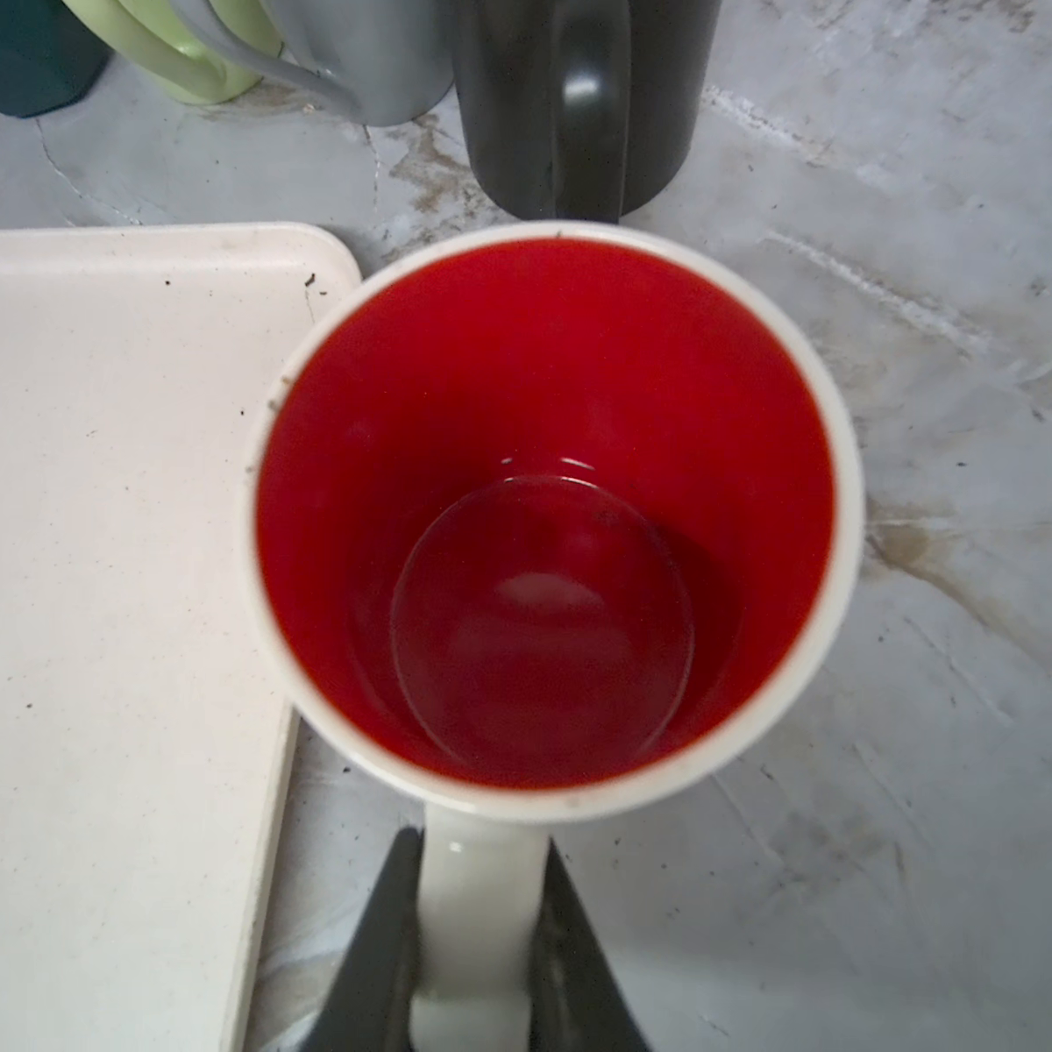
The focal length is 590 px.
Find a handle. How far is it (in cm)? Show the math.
Pixel: (600, 177)
Endpoints: (552, 111), (628, 111)
Apparent size = 628 - 552 = 76 px
True size ≈ 1.6 cm
Depth = focal length × true size / apparent size = 590 × 1.6 / 76 = 12.4 cm
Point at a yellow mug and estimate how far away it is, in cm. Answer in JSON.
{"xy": [155, 41], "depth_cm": 21.5}
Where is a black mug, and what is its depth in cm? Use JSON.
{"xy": [576, 74], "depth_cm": 12.4}
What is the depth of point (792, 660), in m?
0.065
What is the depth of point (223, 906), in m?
0.151
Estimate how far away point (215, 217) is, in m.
0.228
